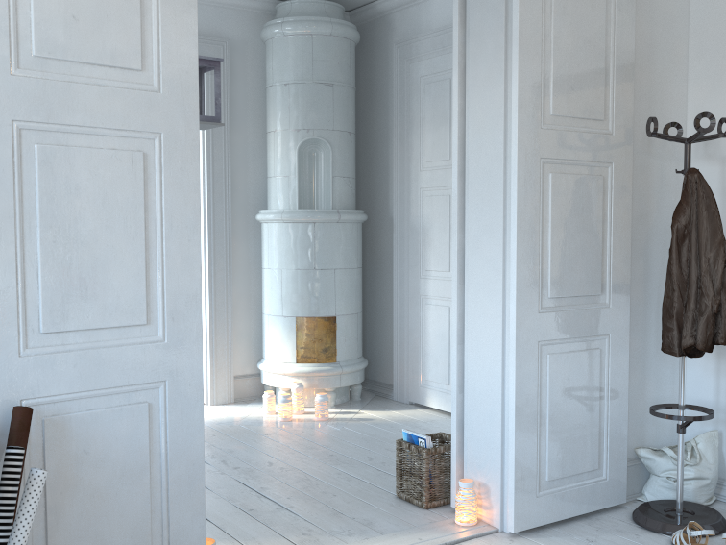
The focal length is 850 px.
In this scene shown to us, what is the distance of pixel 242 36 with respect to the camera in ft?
19.6

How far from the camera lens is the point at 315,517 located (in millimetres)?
3574

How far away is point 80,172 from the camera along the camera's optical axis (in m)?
2.31

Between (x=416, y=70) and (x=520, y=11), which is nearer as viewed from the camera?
(x=520, y=11)

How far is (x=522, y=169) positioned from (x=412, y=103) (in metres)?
2.64

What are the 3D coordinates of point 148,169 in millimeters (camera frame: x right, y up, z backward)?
(-612, 293, -2455)

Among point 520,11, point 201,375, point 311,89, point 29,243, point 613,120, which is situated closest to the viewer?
point 29,243

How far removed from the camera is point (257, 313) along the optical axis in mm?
6119

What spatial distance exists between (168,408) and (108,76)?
96 centimetres

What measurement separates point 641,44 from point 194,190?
87.0 inches

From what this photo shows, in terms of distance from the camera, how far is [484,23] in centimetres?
339

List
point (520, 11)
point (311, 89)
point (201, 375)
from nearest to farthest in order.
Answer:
point (201, 375) → point (520, 11) → point (311, 89)

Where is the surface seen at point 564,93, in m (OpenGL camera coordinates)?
(0.79, 0.71, -3.36)

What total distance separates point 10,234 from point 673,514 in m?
2.76

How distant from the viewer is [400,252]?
19.4 feet

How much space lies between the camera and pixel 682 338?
3324 millimetres

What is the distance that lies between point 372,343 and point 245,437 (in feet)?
5.40

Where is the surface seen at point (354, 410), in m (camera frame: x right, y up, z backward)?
(-0.05, -0.92, -5.68)

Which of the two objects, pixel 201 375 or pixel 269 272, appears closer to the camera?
pixel 201 375

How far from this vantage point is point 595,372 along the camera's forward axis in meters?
3.52

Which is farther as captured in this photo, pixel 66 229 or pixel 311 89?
pixel 311 89

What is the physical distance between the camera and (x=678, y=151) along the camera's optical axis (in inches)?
153

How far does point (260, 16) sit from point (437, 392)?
289cm
